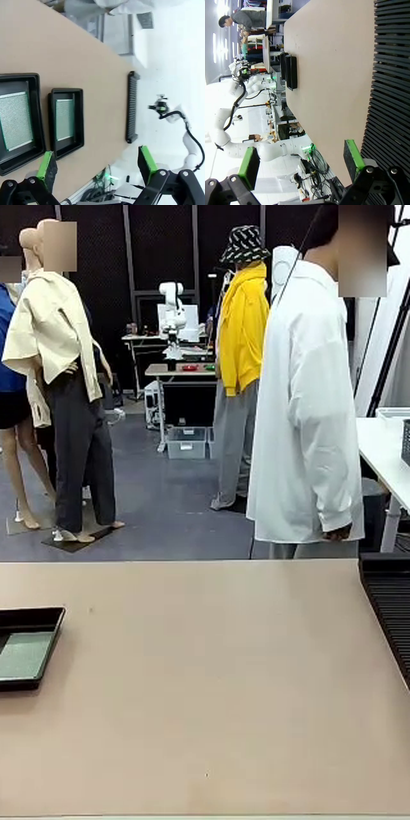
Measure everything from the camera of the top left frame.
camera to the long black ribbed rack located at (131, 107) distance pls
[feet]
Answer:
3.4 feet
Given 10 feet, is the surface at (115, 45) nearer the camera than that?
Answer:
yes
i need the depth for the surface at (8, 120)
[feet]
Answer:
0.9 feet
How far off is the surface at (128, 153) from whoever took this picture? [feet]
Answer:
7.2 feet
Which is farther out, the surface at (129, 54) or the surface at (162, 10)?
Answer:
the surface at (162, 10)
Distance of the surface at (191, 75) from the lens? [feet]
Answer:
6.2 feet
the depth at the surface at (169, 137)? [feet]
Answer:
6.5 feet
